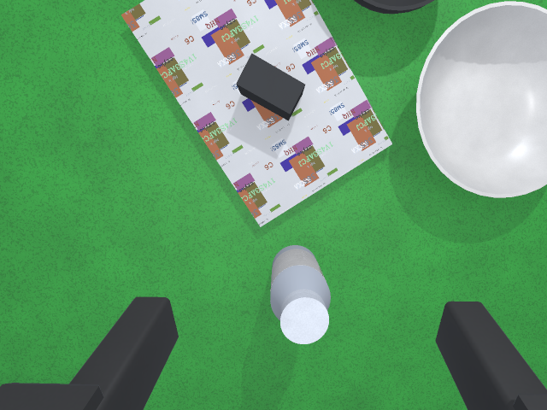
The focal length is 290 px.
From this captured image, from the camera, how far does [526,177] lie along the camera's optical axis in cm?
24.0

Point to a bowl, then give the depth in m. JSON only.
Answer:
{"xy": [506, 99], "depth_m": 0.256}

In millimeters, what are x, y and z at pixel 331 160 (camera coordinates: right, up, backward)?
(53, 40, -258)

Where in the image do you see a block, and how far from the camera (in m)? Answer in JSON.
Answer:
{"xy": [270, 87], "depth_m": 0.224}

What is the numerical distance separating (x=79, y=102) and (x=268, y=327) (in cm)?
26.4

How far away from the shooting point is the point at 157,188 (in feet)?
0.90

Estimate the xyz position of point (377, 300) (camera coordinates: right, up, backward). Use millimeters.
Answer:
(105, -96, -282)

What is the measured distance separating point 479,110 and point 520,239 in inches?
5.41

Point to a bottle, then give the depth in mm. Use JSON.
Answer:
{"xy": [299, 295], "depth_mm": 179}

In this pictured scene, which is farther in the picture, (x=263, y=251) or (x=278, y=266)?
(x=263, y=251)

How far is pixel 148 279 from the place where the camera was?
0.28 m

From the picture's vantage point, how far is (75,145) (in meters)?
0.27

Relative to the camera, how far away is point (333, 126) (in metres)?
0.26

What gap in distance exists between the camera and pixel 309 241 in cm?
27.7

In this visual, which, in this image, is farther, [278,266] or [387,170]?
[387,170]

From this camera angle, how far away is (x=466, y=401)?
78mm

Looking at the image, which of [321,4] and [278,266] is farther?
[321,4]

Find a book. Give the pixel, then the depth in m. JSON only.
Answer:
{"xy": [244, 128], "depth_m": 0.257}

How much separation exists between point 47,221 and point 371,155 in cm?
29.5

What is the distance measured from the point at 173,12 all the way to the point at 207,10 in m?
0.03

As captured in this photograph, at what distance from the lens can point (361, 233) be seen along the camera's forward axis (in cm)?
27.5
